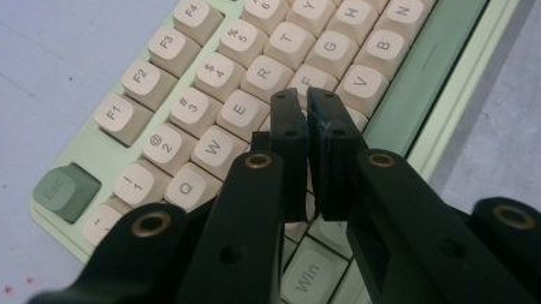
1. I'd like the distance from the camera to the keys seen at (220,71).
roughly 0.131 meters
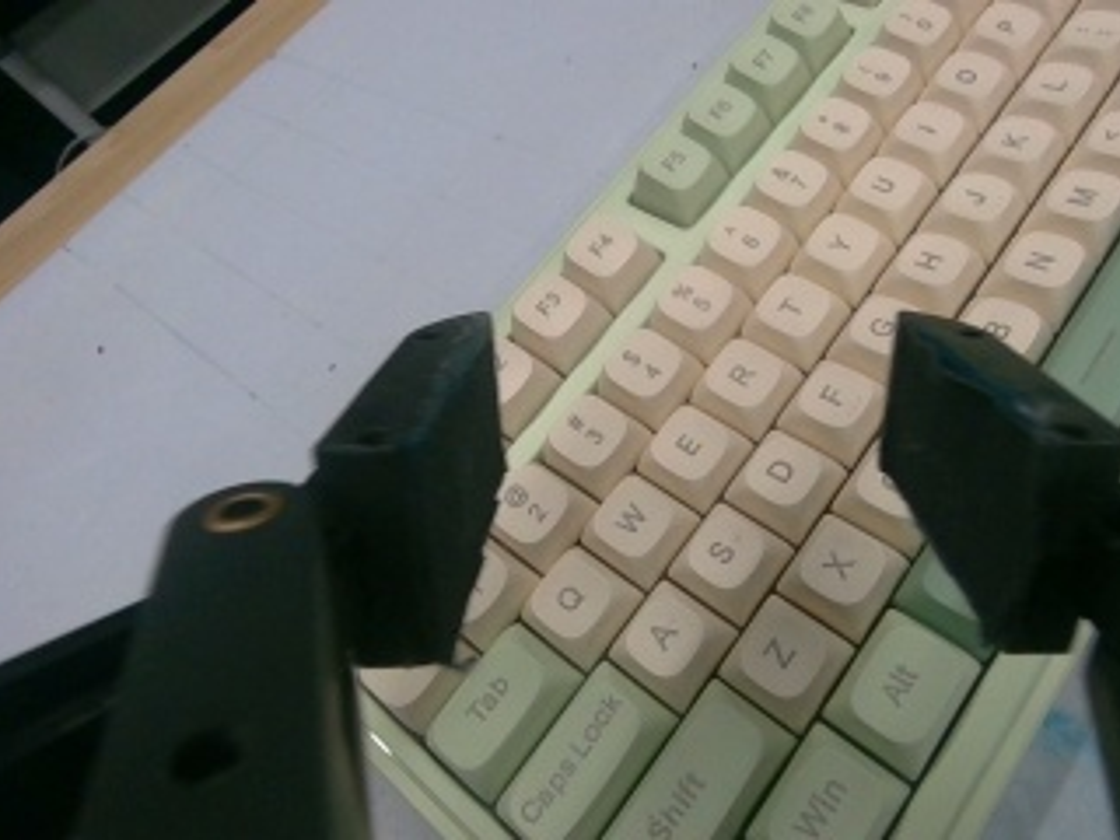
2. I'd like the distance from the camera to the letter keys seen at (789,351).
roughly 0.160 meters
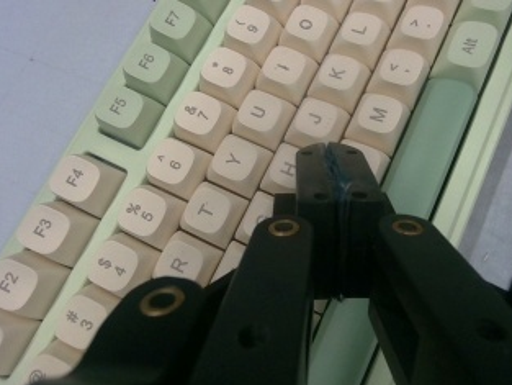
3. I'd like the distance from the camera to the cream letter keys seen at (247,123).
roughly 0.121 meters
